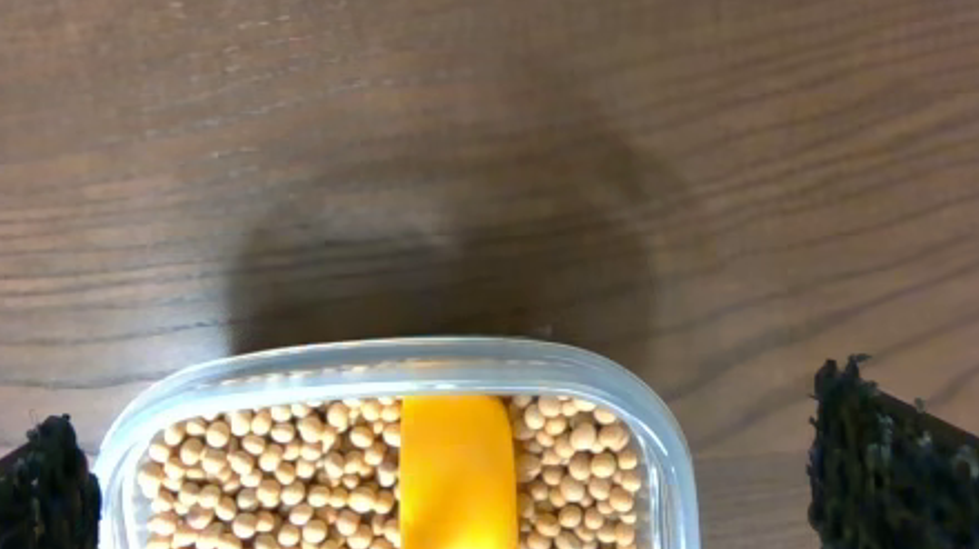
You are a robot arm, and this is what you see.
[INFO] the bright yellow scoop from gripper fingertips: 0.10 m.
